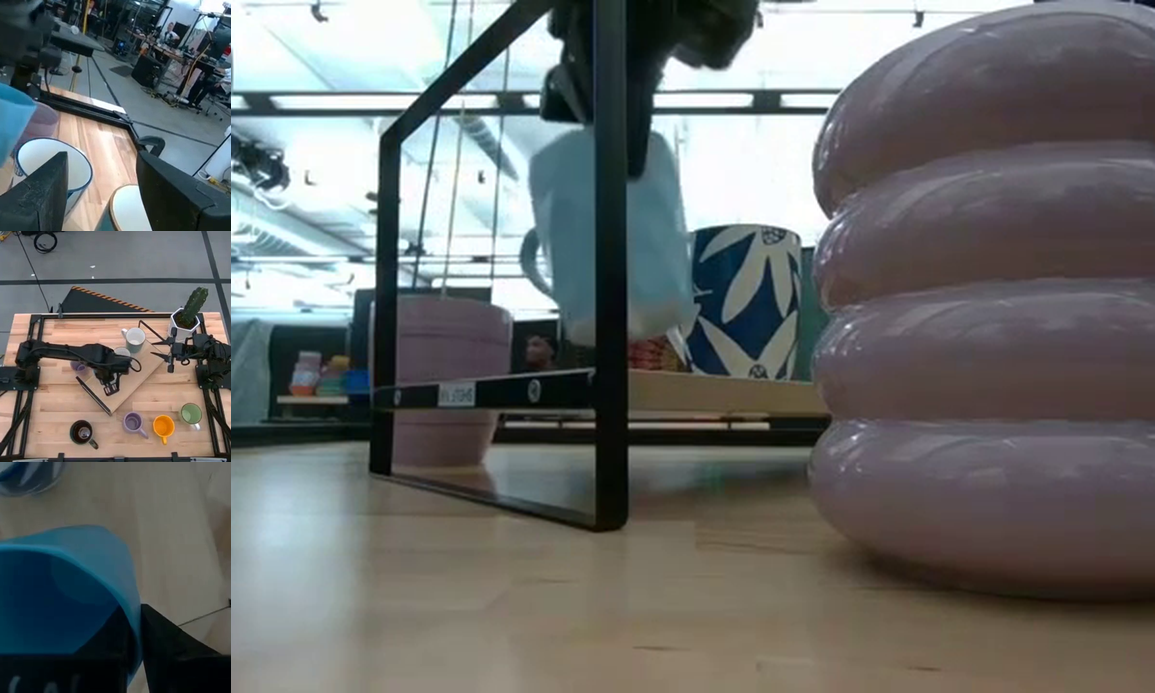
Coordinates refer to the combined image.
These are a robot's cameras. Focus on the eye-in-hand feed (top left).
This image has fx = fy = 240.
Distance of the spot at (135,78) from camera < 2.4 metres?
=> no
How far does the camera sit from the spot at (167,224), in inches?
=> about 3.2 inches
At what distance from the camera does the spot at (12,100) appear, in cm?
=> about 31.7 centimetres
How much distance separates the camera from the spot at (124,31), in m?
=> about 5.514 metres
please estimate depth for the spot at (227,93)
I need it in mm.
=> about 5242 millimetres
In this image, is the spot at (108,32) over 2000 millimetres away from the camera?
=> yes
